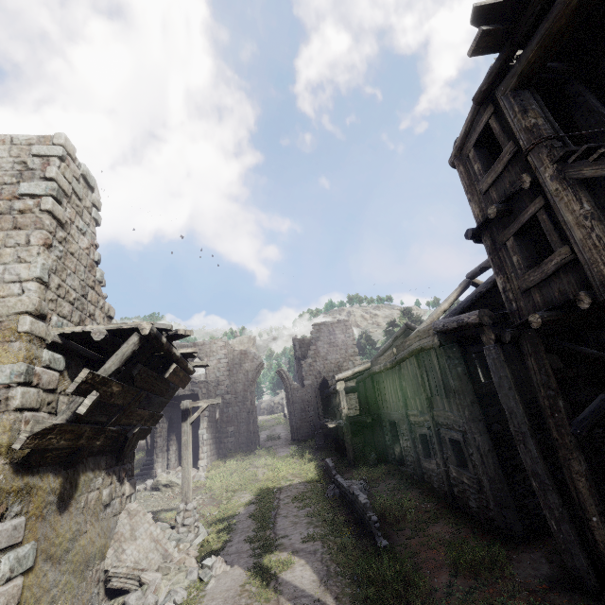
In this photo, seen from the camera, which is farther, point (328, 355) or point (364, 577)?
point (328, 355)

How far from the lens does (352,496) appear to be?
11000mm

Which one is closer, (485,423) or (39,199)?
(39,199)

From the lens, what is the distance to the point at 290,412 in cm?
2864

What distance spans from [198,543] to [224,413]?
17974mm

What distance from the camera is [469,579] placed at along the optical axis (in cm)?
644

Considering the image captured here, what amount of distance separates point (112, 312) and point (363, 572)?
954cm

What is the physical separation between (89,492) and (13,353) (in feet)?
13.2

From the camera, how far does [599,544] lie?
5715mm

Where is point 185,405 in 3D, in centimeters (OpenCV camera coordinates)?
(-467, 410, 1210)

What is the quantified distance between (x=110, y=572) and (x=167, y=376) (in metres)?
4.76

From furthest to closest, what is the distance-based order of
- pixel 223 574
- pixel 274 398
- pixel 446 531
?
pixel 274 398 > pixel 446 531 > pixel 223 574

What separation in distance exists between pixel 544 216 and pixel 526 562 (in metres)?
7.57

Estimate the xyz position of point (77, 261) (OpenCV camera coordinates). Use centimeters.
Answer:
(-571, -104, 766)

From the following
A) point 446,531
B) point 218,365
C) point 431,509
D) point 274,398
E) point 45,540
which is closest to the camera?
point 45,540

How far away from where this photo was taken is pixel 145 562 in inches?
324

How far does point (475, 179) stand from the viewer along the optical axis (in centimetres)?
834

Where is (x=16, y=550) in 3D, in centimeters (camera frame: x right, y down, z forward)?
(-466, 404, 493)

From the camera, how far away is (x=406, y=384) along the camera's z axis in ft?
43.8

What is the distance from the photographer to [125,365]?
935 cm

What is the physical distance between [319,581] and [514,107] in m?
11.4

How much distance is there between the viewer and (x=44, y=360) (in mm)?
6035
